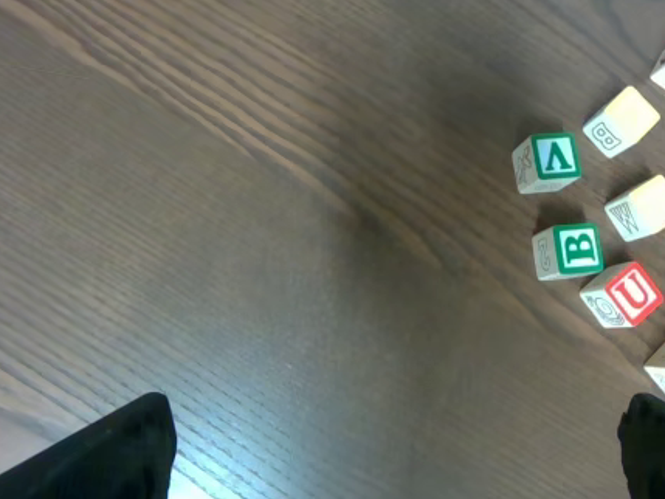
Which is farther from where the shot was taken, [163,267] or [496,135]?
[496,135]

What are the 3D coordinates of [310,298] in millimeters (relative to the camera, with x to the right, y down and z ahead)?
(-12, 29, 309)

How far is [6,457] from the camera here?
289 mm

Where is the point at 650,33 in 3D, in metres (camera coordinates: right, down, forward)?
(0.242, -0.165, 0.354)

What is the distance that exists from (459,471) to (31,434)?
239 millimetres

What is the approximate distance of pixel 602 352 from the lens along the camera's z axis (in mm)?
310

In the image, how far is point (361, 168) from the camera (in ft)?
1.067

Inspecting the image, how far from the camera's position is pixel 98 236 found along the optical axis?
31.1cm

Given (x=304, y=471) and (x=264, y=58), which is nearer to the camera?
(x=304, y=471)

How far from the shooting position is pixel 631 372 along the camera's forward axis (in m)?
0.308

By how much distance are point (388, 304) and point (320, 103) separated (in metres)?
0.138

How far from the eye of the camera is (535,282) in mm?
316

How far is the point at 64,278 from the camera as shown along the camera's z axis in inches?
12.04

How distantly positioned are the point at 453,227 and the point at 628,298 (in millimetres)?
115

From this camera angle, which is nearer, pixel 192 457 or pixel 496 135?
pixel 192 457

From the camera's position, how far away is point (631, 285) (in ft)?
0.943

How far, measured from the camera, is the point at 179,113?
32.6 centimetres

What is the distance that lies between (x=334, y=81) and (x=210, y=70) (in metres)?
0.079

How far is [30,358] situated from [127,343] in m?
0.051

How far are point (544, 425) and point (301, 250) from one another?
187mm

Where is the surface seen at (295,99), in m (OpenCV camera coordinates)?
(-0.023, -0.097, 0.331)
